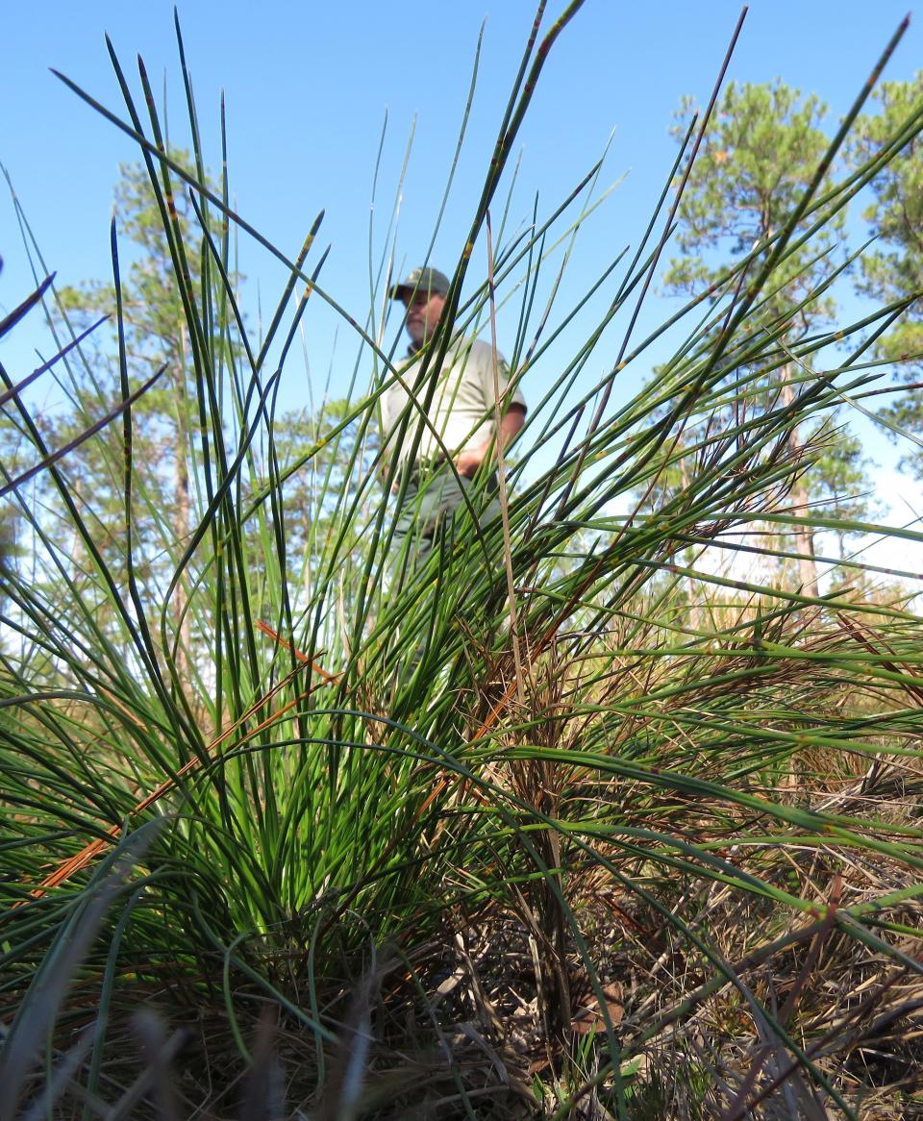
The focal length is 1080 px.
Query: Depth to the man wearing cap near (444,413), please. Use feet.
Result: Approx. 10.8 ft
Query: What distance separates the spot at (293,875) from the camera, in feet?
Result: Approx. 7.3 ft
Query: Less than 10 ft from the camera: is that where the spot at (419,803) is? Answer yes or no.
Result: Yes
Query: distance camera the spot at (326,803)
Use feet.
Result: Approx. 7.6 ft
Query: How far apart, point to point, are the spot at (293,875) and the man wearing cap near (444,413), in feet?
Result: Approx. 5.1 ft
Query: Are the camera and the spot at (630,872) separated by more than 4.3 ft? Answer yes or no.
Result: Yes
Query: Kindly provide the distance between the spot at (419,803) and the spot at (326,803). Use feet.
Result: Approx. 0.8 ft
